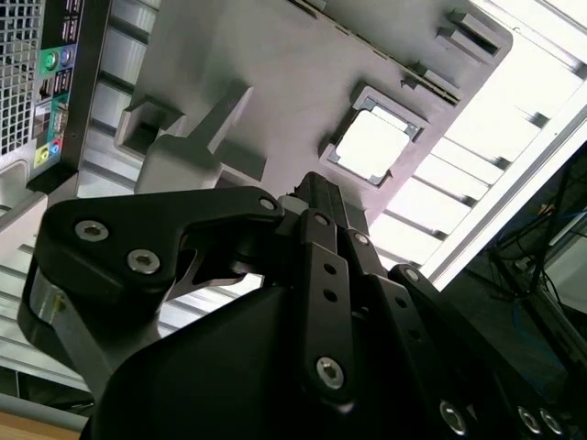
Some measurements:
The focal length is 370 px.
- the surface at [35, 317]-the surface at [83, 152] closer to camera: The surface at [35, 317].
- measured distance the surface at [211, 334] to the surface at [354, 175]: 22.9 cm.
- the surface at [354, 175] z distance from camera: 28.1 cm.
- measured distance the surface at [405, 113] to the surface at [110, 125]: 22.6 cm.
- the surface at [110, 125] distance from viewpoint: 28.7 cm.
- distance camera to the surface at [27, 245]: 35.3 cm.
